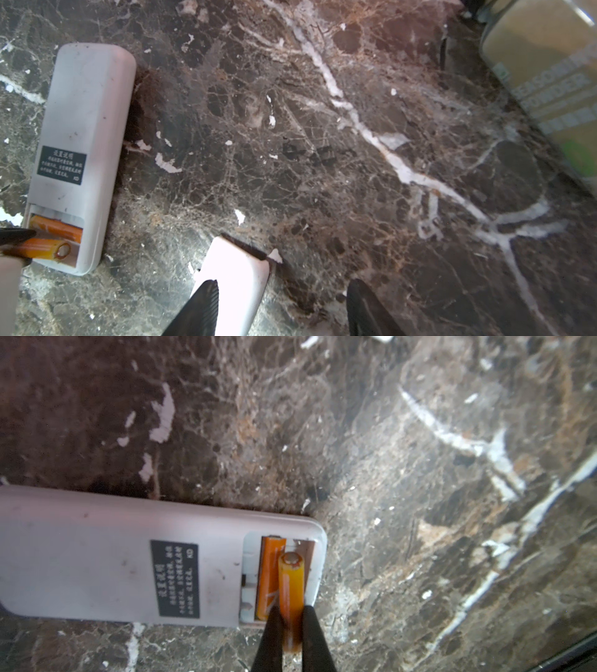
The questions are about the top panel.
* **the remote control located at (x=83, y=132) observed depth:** 14.3 centimetres
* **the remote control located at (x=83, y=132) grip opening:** 5.5 centimetres
